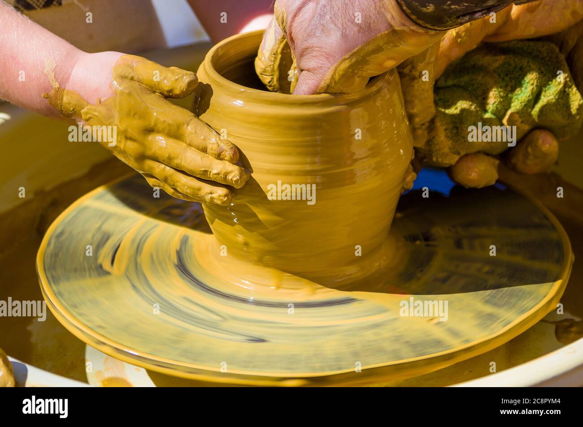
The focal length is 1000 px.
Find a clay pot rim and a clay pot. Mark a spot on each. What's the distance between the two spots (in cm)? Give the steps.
Clay pot rim: at (281, 96), depth ≈ 66.5 cm
Clay pot: at (308, 158), depth ≈ 67.3 cm
Offset in the image plane ≈ 4.5 cm
Depth offset = 67.3 - 66.5 = 0.8 cm
Total distance = sqrt(offset in the image plane^2 + depth offset^2) = sqrt(4.5^2 + 0.8^2) = 4.6 cm
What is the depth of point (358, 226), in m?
0.709
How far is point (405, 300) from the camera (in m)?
0.722
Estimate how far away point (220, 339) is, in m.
0.687
